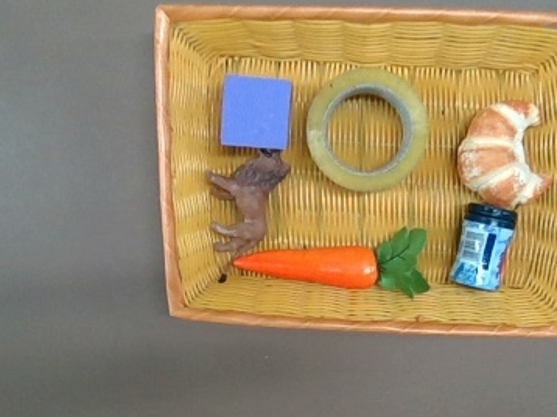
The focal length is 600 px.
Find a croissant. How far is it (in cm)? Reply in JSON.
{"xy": [492, 165], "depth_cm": 54.9}
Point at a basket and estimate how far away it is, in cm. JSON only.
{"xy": [467, 59], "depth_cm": 56.8}
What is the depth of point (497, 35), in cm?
53.1
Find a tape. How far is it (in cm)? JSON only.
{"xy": [378, 83], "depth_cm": 54.6}
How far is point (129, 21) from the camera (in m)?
0.593
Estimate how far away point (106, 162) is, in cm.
61.3
